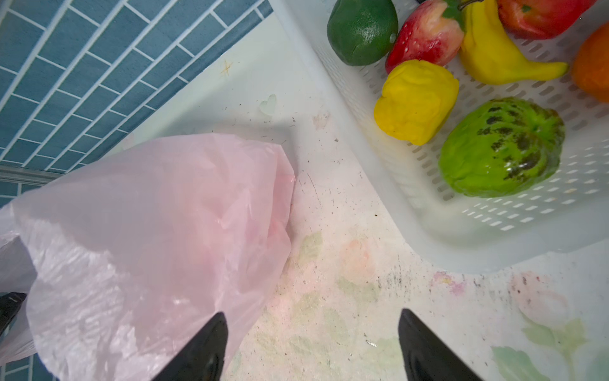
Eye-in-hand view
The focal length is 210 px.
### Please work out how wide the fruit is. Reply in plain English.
Somewhere near 6.2 centimetres.

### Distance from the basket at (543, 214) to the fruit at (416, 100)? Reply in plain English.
About 11.3 centimetres apart.

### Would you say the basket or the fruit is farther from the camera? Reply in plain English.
I'd go with the fruit.

